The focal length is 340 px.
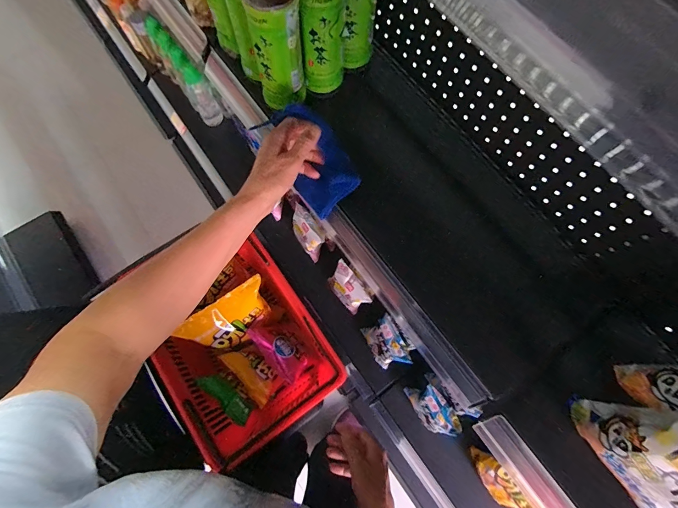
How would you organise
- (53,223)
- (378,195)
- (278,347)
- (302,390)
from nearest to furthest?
(378,195)
(278,347)
(302,390)
(53,223)

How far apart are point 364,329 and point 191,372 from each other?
1.629ft

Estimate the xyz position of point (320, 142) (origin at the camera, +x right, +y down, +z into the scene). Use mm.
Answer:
(-26, -156, 473)

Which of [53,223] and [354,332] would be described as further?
[53,223]

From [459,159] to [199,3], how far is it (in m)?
0.490

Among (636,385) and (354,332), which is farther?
(354,332)

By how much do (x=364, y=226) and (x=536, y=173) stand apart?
0.946 feet

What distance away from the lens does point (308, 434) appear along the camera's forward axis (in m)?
1.236

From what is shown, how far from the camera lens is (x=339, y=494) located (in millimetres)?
906

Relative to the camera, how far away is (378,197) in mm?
621

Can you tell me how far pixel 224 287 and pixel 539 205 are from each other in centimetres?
69.8

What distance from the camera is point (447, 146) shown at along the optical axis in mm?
553

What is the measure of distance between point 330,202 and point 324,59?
0.203 m

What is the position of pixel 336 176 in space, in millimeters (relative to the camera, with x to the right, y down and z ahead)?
(-3, -111, 482)

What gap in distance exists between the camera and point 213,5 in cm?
49.6

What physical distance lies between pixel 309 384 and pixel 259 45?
763 mm

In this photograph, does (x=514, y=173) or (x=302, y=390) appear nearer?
(x=514, y=173)

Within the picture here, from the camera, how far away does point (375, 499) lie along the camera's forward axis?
0.441 meters

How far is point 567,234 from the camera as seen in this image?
48.6 cm

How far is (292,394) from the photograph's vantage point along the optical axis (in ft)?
2.884

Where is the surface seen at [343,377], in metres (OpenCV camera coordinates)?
(0.010, 0.259, 0.705)

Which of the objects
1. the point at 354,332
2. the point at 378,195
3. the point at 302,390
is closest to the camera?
the point at 378,195

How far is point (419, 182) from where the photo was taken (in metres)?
0.592
